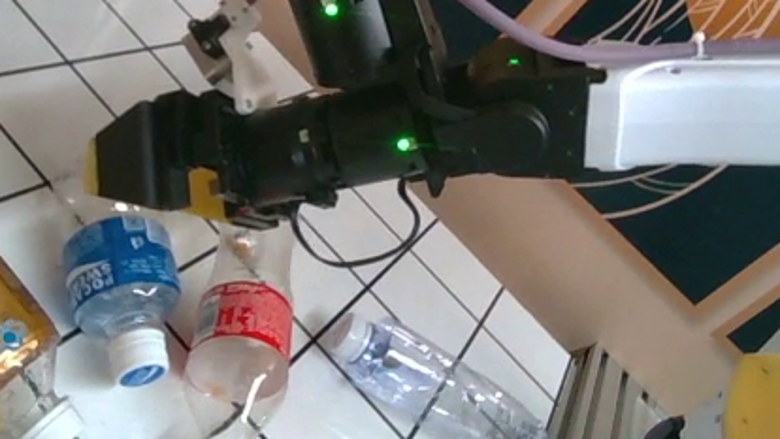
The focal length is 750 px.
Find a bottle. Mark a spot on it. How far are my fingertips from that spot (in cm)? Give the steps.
Where the fingertips would meet: pixel (359, 388), depth ≈ 9.4 cm
Bottle: pixel (392, 362), depth ≈ 53.7 cm
Ahead = object depth - fingertip depth = 53.7 - 9.4 = 44.3 cm
Right of the fingertips ≈ 3.0 cm
Down from the fingertips ≈ 14.3 cm
Distance = √(ahead² + right² + down²) = √(44.3² + 3.0² + 14.3²) = 46.6 cm
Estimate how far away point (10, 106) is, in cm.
53.6
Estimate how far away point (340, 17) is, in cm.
38.3
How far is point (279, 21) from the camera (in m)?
0.92
